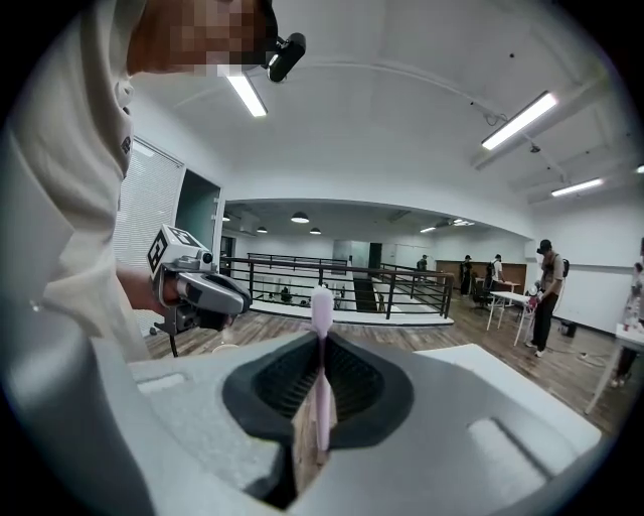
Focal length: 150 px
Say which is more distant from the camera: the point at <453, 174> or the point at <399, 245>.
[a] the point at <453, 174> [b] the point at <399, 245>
[b]
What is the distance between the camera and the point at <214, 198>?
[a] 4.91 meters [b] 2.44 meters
[b]
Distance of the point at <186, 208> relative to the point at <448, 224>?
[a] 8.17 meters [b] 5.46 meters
[a]
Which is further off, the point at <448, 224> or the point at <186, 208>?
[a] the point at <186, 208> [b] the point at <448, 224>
[b]
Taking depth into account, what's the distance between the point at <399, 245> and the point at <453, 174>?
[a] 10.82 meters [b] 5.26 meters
[b]
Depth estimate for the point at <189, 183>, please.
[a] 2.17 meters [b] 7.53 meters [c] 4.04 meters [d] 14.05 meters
[a]
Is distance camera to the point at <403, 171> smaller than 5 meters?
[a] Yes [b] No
[a]
